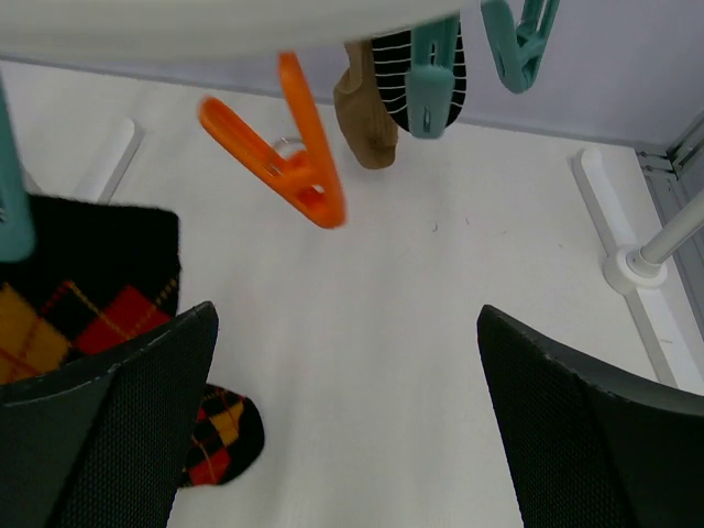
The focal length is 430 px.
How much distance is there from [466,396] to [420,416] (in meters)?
0.049

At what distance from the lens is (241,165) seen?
535 millimetres

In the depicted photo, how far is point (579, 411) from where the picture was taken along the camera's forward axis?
0.083 m

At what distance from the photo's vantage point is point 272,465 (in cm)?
35.6

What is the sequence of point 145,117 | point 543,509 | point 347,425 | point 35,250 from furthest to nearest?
point 145,117 → point 347,425 → point 35,250 → point 543,509

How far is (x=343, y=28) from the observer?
0.110 metres

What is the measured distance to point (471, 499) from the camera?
35.4 centimetres

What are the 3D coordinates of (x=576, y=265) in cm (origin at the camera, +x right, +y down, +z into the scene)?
(25.7, 0.3, 49.3)

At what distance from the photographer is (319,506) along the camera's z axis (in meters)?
0.342

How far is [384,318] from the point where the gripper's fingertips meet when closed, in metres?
0.292

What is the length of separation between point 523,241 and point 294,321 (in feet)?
0.927

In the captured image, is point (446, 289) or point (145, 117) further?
point (145, 117)

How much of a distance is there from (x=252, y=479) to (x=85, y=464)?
30.7 cm

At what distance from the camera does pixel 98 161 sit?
49.1 cm

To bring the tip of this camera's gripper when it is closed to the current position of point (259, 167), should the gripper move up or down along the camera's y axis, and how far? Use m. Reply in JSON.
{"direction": "up", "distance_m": 0.048}

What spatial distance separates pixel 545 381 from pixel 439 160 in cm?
50.3

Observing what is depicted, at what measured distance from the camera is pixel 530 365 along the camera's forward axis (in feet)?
0.347

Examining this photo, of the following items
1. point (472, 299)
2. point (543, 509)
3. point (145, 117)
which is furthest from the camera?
point (145, 117)

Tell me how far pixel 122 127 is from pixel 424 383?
0.461 m

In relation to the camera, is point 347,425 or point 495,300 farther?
point 495,300

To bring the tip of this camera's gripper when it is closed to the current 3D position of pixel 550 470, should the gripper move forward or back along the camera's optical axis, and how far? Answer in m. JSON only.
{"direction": "back", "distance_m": 0.054}

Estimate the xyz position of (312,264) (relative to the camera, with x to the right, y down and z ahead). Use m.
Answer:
(-0.044, 0.001, 0.466)

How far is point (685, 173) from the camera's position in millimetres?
621

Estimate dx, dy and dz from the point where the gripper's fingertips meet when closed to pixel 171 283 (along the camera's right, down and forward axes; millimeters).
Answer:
(-72, -10, 25)

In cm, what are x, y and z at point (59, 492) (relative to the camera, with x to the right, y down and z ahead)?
(-5.0, 3.9, 7.2)

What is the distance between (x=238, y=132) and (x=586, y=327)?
43.9 cm
